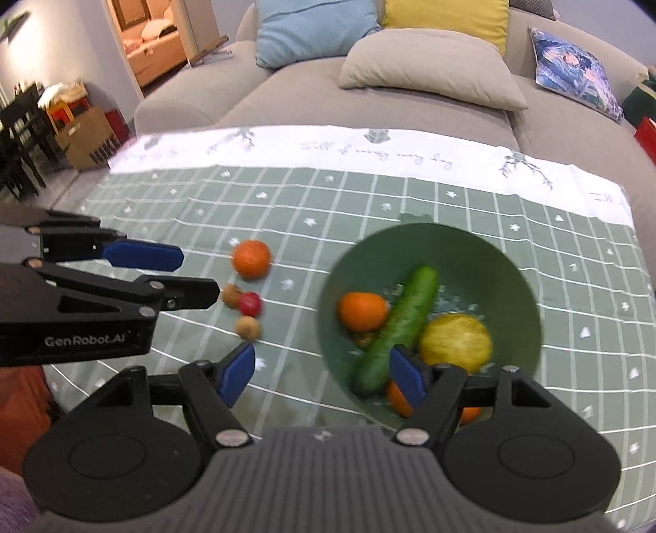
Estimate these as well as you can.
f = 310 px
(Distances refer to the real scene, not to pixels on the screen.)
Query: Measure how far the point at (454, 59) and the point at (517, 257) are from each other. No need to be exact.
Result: 544 millimetres.
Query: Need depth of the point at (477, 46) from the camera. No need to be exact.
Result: 599 millimetres.
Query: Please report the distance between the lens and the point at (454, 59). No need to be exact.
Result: 555 millimetres.
